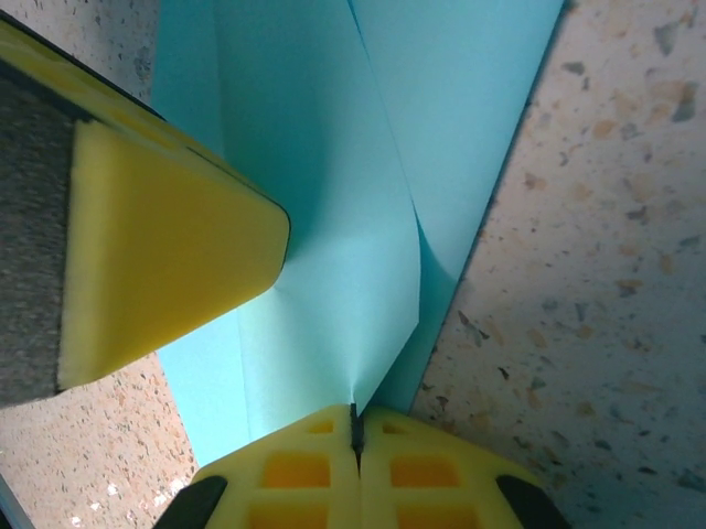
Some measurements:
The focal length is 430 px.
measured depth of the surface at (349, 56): 3.1 inches.
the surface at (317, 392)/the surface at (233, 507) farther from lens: The surface at (317, 392).
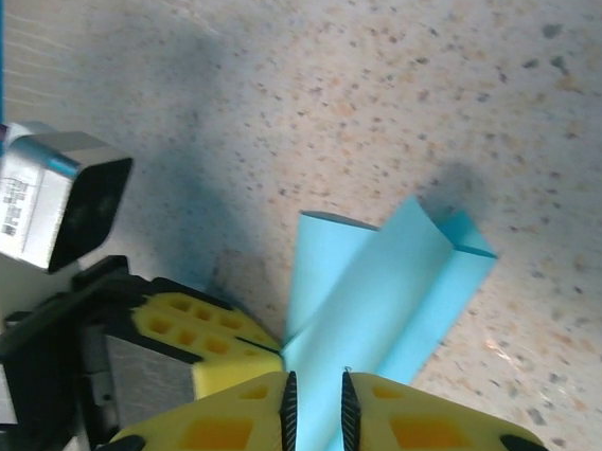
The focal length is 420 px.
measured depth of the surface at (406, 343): 5.5 inches.
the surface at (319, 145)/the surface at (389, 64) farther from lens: The surface at (319, 145).
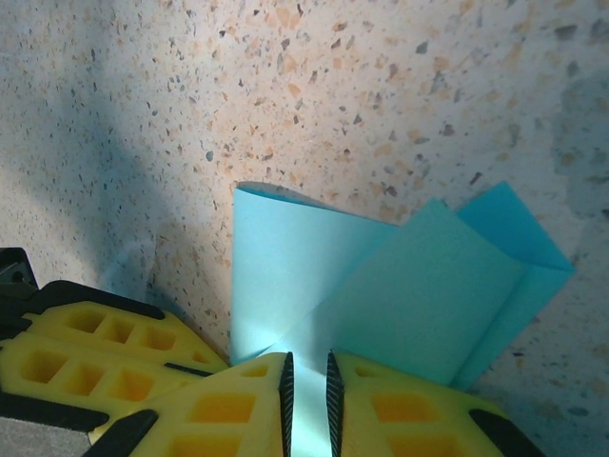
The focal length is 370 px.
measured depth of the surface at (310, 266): 3.6 inches.
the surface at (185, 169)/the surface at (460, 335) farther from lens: The surface at (185, 169).
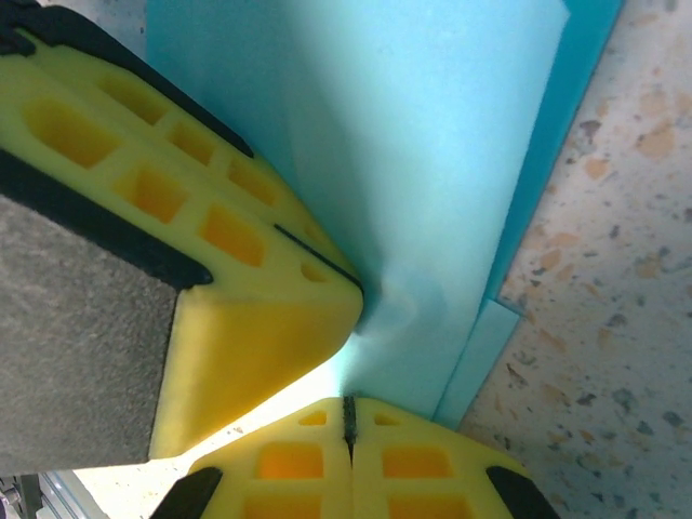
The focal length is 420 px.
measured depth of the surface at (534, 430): 2.8 inches.
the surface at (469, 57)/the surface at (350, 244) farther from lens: The surface at (350, 244).
